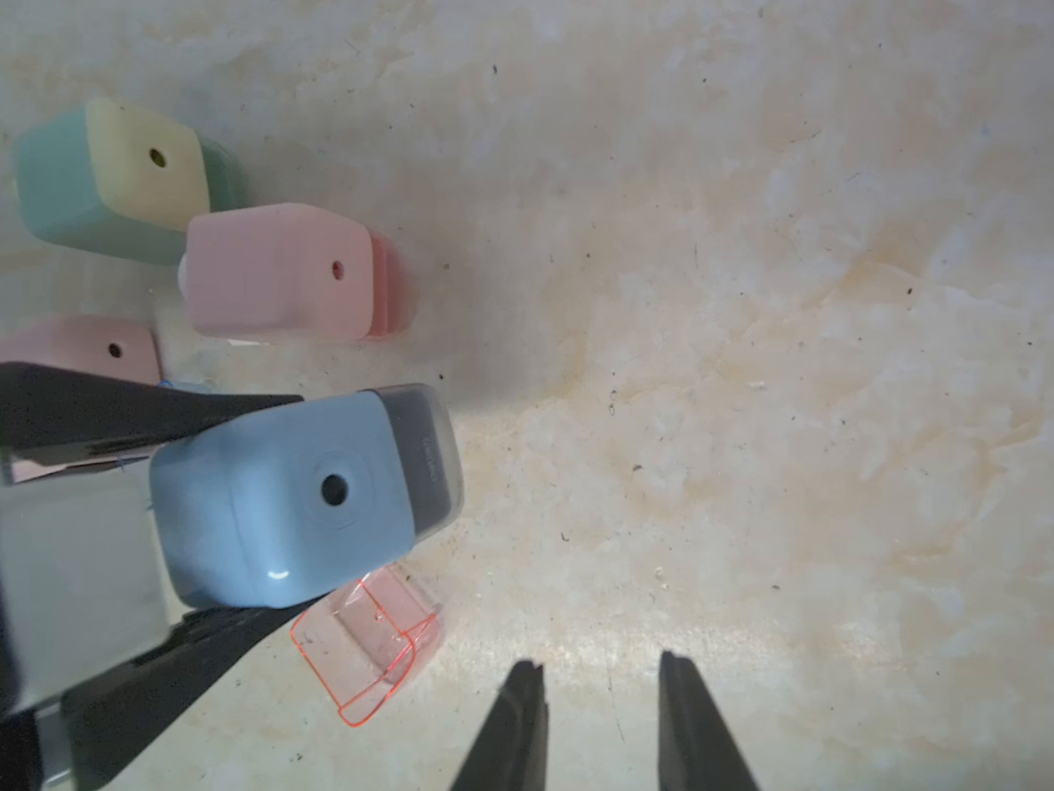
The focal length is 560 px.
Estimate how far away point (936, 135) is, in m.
0.261
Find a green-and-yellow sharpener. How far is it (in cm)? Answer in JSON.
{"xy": [111, 180], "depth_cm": 26.2}
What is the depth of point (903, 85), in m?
0.265
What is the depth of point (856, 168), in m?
0.268
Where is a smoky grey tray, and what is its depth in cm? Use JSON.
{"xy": [430, 457], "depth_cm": 19.9}
